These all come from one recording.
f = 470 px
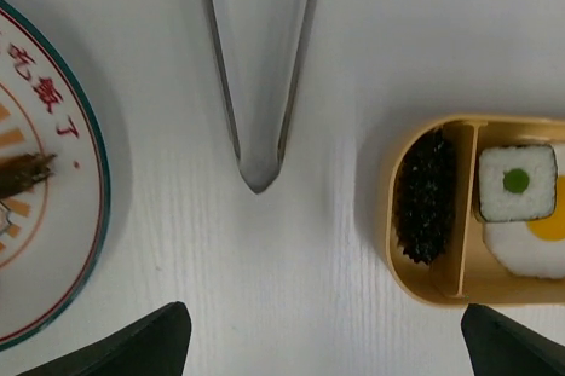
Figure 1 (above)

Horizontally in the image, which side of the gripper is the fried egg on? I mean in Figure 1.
Right.
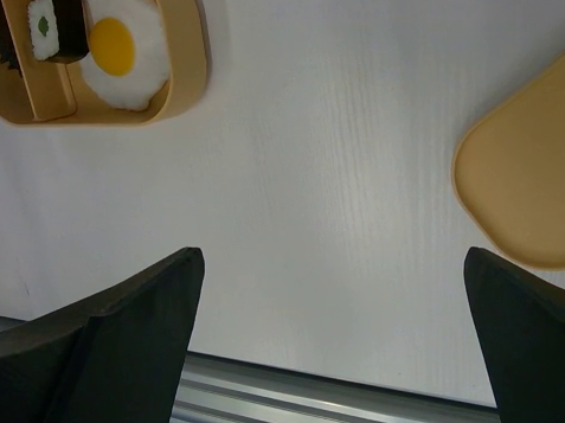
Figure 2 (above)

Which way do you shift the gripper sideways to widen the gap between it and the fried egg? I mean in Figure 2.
Right.
